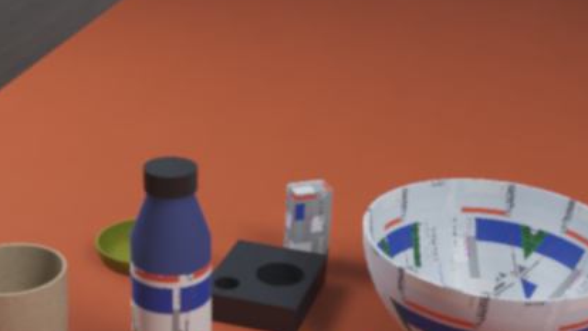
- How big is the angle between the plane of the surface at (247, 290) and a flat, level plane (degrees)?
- around 1 degree
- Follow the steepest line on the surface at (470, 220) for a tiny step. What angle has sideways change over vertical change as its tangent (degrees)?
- around 21 degrees
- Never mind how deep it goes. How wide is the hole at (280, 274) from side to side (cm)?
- around 3cm
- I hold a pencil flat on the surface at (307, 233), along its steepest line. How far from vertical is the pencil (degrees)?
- around 0 degrees
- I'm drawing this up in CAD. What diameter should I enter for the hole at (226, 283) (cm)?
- around 2cm
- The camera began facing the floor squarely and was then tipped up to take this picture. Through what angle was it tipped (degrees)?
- around 67 degrees
